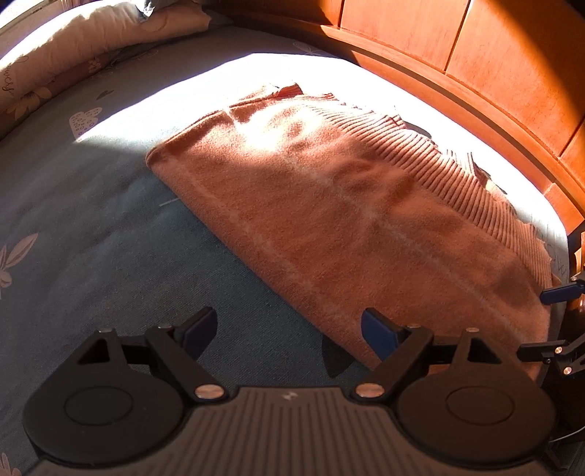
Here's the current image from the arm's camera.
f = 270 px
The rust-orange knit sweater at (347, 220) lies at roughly 23.1 cm from the camera.
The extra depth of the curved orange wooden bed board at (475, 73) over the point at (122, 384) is 25.6 cm.
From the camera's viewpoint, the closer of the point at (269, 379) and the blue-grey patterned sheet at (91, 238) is the point at (269, 379).
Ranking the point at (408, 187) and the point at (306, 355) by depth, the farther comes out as the point at (408, 187).
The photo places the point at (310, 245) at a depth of 21.9 cm.
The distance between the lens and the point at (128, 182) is 27.1 cm.
